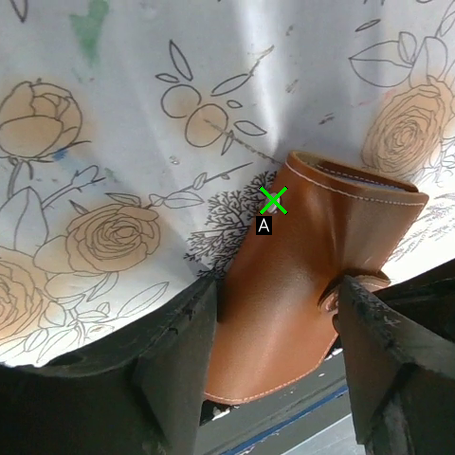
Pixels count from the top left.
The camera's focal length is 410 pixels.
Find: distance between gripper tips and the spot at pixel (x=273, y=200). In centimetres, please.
3.5
